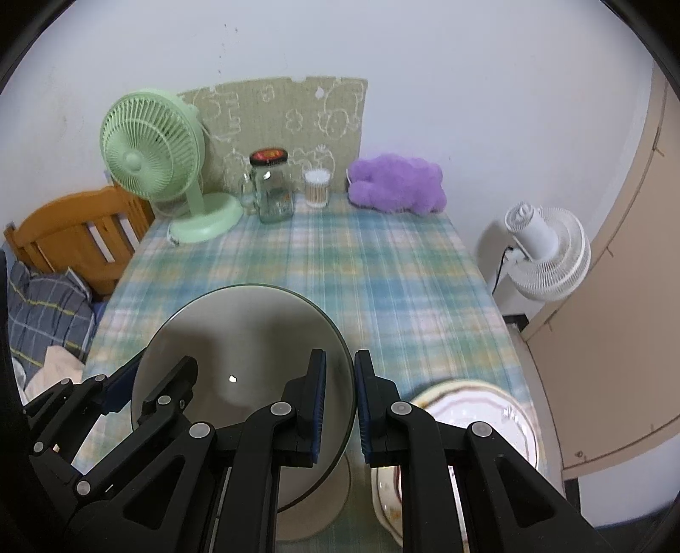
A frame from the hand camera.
1. Is the white floor fan at (x=548, y=251) at less than 40 inches from the camera? Yes or no?
yes
2. What's the length of the vector from the white floor fan at (x=548, y=251) to pixel (x=369, y=280)? Report lengths in inches. A rough figure will do.
20
3. How far would I have to move to get from pixel (x=423, y=298) to the white plate at (x=505, y=417) in a straight line? Report lengths in inches. A rough figure will do.
9
4. what depth is pixel (x=211, y=243) at
Report lengths in inches. A rough figure will do.
18
5. Estimate the extra distance from the camera to pixel (x=369, y=280) compared with the white plate at (x=505, y=417). Report lengths in inches. A rough figure will do.
7
6. Pixel (x=419, y=417) is how far from the camera? Report lengths in inches. A rough figure will do.
3
